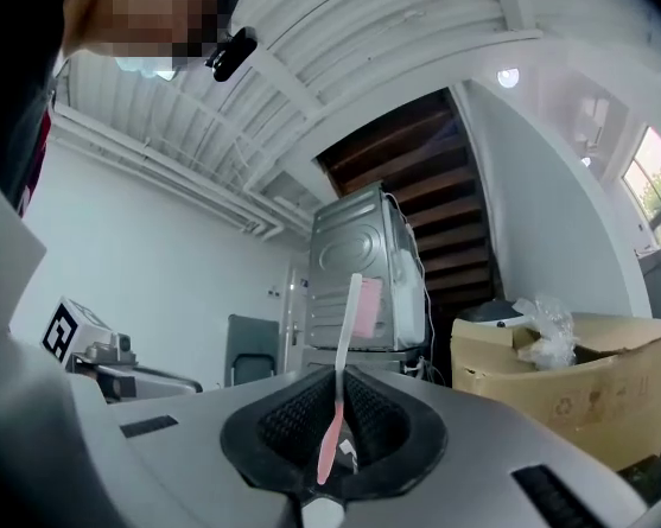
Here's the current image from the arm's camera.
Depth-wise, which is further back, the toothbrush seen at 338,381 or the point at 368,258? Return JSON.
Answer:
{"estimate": "point at 368,258"}
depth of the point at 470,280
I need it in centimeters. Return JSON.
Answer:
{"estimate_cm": 164}
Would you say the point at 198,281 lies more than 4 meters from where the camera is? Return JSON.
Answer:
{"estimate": false}
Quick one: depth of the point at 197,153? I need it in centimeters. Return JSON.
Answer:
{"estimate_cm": 157}
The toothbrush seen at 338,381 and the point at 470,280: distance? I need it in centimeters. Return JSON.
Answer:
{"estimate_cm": 218}
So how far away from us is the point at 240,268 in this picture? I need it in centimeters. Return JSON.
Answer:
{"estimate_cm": 214}
